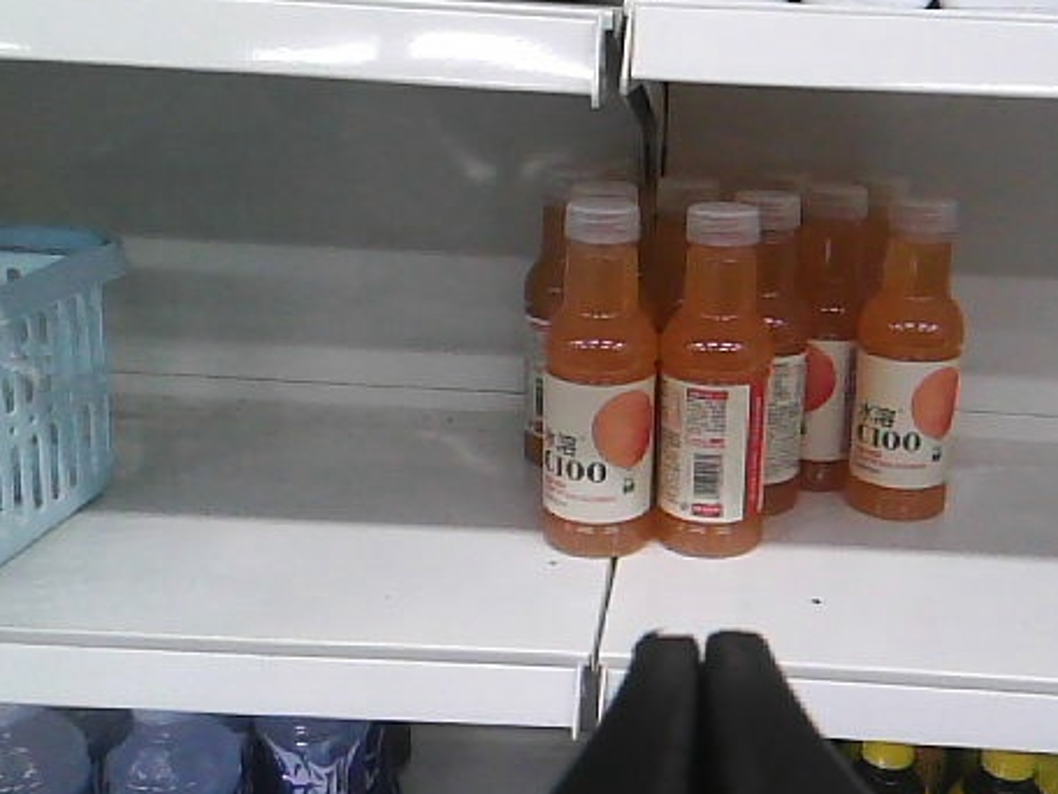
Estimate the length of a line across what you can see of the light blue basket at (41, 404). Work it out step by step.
True span ≈ 18.1 cm
Endpoints: (41, 228), (41, 532)
Span in pixels = 532 - 228 = 304 px
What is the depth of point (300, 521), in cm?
67.9
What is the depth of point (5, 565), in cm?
61.1
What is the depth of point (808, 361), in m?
0.713
